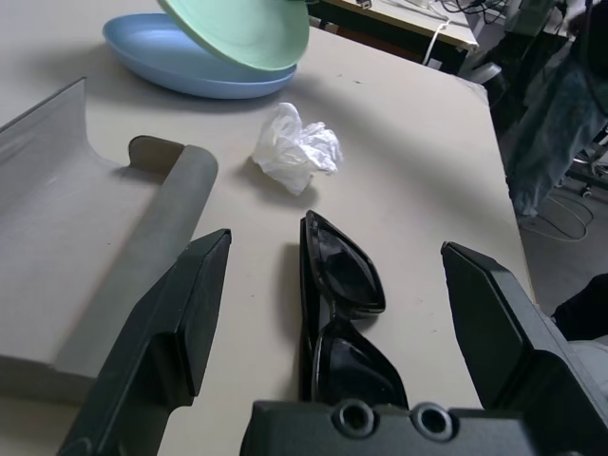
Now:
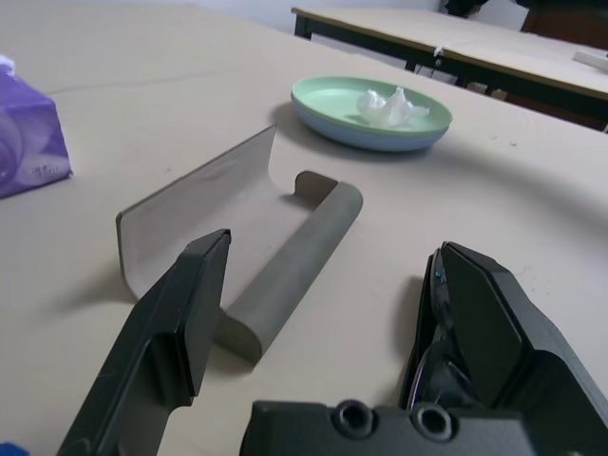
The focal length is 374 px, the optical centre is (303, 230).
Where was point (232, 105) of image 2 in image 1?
[15, 47]
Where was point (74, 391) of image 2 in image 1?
out of view
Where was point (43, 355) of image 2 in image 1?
out of view
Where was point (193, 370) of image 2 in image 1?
on the gripper
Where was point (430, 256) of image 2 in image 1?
[302, 220]
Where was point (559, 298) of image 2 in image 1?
[419, 237]
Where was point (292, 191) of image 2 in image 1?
[126, 163]
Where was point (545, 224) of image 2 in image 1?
[396, 163]
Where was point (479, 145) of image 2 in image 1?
[325, 86]
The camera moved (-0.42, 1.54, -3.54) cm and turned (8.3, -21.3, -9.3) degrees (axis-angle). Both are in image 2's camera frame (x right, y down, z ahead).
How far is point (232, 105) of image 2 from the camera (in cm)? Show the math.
In image 1: (15, 47)
Lens distortion: small
With the camera's turn undone = (15, 47) rotated by (-8.3, 21.3, 9.3) degrees = (223, 109)
Shift in x = 223 − 232 = -9 px, too small to triangulate
Depth by eye ≈ 45.3 cm
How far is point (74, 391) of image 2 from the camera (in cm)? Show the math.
In image 1: out of view, so can't triangulate
Depth by eye ≈ 16.1 cm
